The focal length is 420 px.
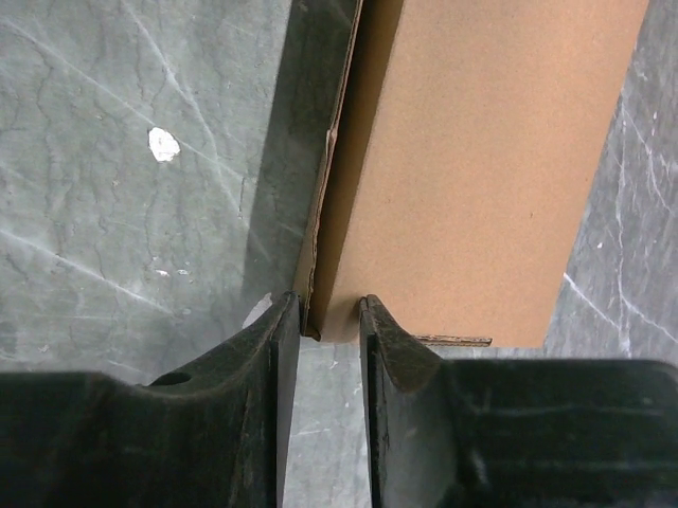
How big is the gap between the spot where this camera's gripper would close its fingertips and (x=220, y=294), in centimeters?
4.5

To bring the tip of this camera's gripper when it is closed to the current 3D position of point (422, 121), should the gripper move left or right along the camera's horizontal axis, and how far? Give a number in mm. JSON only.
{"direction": "right", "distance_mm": 31}

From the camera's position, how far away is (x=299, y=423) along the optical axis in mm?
189

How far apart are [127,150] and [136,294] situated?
48 millimetres

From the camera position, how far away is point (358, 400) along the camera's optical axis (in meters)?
0.20

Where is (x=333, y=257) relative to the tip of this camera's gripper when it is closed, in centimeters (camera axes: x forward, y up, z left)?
(0.9, 1.4, 0.2)

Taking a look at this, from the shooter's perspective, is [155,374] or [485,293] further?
[485,293]

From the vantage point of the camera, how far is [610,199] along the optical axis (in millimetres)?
272

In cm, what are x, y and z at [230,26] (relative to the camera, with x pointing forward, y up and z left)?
(13.7, 7.4, 3.9)

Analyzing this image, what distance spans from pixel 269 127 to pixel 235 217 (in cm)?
3.5

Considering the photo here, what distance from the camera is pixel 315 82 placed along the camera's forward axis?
155mm

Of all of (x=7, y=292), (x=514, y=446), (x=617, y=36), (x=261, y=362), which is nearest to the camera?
(x=514, y=446)

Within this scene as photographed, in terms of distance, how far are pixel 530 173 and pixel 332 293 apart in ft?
0.34

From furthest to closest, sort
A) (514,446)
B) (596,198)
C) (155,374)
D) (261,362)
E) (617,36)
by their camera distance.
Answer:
(596,198)
(617,36)
(155,374)
(261,362)
(514,446)

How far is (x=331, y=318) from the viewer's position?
0.16 meters

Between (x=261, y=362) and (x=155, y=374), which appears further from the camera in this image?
(x=155, y=374)

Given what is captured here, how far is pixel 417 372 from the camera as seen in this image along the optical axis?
7.9 centimetres

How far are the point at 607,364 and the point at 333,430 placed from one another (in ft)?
0.61

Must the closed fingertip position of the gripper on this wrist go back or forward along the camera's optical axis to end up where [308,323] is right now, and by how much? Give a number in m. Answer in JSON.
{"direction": "forward", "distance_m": 0.019}

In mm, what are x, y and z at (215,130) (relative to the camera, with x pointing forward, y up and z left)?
(142, 41, 45)

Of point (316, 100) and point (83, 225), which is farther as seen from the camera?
point (316, 100)

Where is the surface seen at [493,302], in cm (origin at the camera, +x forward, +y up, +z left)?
(19.1, -2.4, -6.7)

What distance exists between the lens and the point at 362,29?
0.509 feet

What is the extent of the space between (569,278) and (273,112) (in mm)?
220

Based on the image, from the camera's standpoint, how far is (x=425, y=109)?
15.3 centimetres

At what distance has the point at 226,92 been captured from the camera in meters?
0.14

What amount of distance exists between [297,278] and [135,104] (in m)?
0.08
